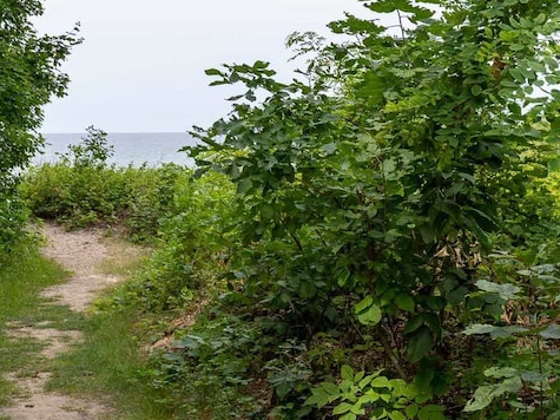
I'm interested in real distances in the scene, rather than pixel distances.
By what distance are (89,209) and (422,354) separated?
13925 mm

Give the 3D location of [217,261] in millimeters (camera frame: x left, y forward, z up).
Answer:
(756, 8931, -589)

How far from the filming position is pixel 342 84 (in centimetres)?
472

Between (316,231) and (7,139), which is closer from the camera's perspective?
(316,231)

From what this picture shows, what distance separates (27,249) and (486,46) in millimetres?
11167

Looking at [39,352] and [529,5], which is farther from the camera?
[39,352]

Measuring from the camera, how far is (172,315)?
28.2 feet

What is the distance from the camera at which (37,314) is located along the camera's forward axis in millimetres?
9375

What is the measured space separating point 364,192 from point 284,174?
479 mm

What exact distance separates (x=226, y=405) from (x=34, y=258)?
307 inches

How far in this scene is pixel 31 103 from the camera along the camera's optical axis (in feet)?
37.8

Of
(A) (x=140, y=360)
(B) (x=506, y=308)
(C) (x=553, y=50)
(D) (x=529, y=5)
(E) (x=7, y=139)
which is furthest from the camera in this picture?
(E) (x=7, y=139)

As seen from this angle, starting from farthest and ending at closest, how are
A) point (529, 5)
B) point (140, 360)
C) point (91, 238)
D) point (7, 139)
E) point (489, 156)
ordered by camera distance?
point (91, 238) → point (7, 139) → point (140, 360) → point (489, 156) → point (529, 5)

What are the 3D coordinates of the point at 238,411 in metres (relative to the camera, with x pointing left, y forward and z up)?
(0.31, 5.55, -1.42)

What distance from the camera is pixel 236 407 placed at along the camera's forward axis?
5623 mm

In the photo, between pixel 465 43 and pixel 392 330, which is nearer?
pixel 465 43

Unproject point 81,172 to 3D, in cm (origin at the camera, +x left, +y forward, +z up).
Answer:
(476, 1764, 89)

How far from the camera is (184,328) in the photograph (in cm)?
781

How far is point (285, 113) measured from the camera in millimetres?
4491

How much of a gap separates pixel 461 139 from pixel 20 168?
9760mm

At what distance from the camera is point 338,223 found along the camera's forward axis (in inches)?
164

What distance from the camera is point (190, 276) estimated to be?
8.95 meters

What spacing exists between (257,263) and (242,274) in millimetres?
259
